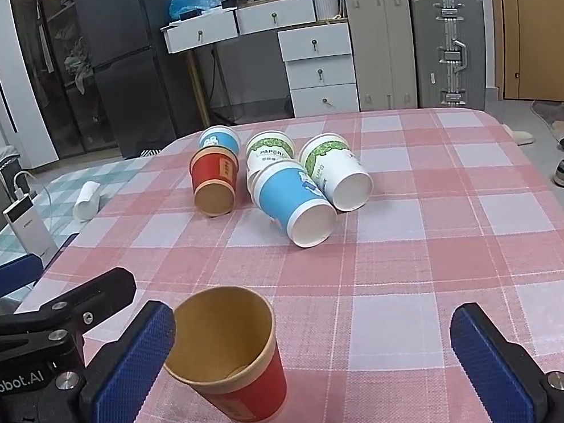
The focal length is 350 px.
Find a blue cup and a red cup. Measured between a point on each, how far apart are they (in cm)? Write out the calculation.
Blue cup: at (285, 192), depth ≈ 35.5 cm
Red cup: at (212, 167), depth ≈ 44.5 cm
Gap in the image plane ≈ 11.0 cm
Depth gap = 44.5 - 35.5 = 9.0 cm
Distance = √(gap in the image plane² + depth gap²) = √(11.0² + 9.0²) = 14.2 cm
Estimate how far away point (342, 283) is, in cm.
31.3
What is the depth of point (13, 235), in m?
0.77
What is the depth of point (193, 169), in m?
0.47
